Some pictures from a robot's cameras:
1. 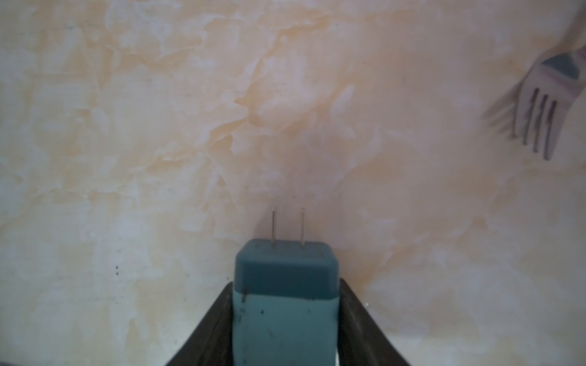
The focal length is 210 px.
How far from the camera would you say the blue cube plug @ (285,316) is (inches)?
approximately 3.0 inches
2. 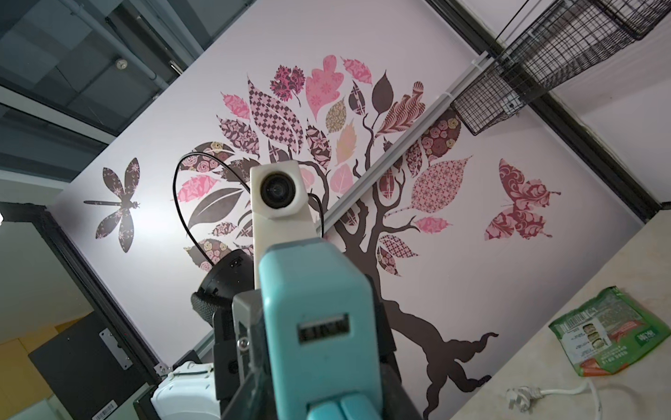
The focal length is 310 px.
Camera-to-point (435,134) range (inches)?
approximately 29.0 inches
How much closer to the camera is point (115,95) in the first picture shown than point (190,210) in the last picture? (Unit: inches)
24.3 inches
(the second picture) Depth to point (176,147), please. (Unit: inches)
approximately 29.1 inches
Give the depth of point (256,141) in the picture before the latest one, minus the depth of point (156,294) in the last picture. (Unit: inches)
-24.1 inches
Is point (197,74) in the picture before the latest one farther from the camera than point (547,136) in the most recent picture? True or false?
false
